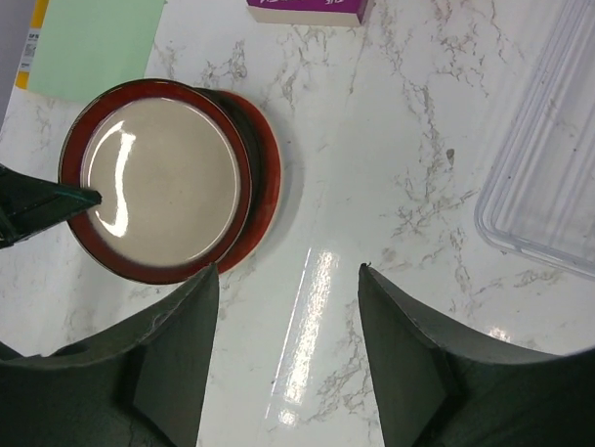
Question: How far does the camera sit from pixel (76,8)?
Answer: Approximately 0.563 metres.

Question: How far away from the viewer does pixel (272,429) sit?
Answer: Approximately 0.384 metres.

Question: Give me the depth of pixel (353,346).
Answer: Approximately 0.363 metres.

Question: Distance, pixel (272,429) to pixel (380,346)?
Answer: Approximately 0.325 metres.

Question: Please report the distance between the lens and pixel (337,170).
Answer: Approximately 0.389 metres.

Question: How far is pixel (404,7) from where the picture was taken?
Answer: Approximately 0.381 metres.

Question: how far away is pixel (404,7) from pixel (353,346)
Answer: Approximately 0.339 metres.

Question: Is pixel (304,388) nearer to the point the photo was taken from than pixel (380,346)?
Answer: No.

